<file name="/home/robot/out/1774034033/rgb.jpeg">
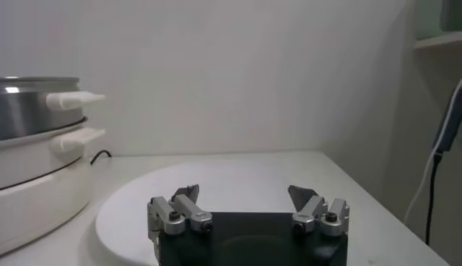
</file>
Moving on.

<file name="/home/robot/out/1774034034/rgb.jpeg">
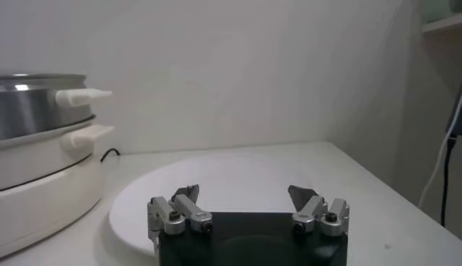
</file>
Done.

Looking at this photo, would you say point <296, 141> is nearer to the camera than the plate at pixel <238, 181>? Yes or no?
No.
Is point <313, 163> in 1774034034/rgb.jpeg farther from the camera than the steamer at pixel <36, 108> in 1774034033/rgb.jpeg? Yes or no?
Yes.
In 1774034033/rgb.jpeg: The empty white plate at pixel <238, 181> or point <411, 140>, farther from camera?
Point <411, 140>.
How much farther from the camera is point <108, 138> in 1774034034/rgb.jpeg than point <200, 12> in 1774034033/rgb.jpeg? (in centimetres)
9.3 centimeters.
